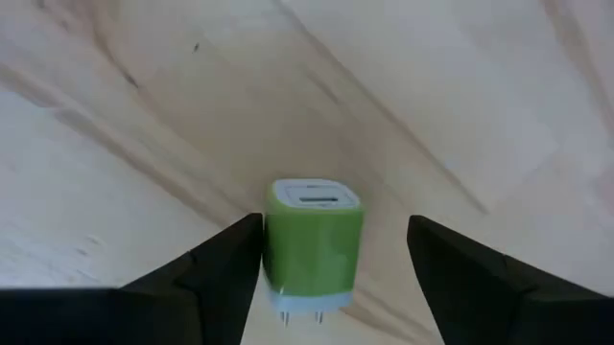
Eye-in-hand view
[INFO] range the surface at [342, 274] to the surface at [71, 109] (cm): 10
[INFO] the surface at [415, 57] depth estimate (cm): 10
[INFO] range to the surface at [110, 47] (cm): 9
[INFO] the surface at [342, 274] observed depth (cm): 10
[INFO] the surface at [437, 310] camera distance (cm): 9
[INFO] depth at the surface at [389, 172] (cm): 12
